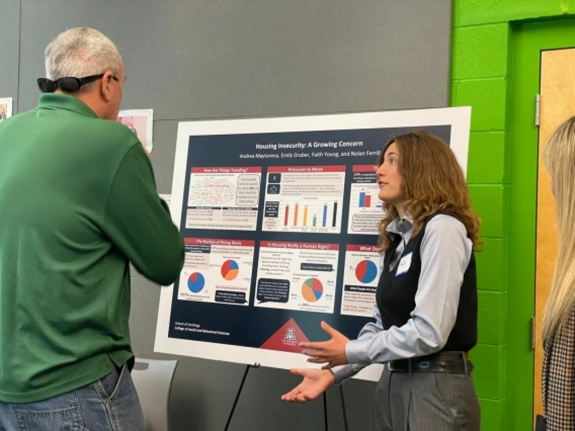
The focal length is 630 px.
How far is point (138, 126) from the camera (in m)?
3.434
